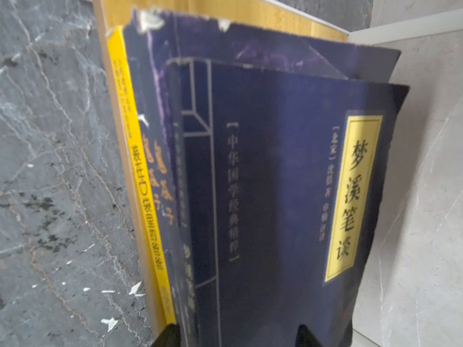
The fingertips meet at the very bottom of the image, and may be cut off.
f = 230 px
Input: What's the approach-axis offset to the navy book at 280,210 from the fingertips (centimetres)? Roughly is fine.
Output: 3
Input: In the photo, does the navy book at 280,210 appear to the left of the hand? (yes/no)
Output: no
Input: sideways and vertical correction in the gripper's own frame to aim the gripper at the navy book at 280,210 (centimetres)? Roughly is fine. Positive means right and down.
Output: (2, -4)
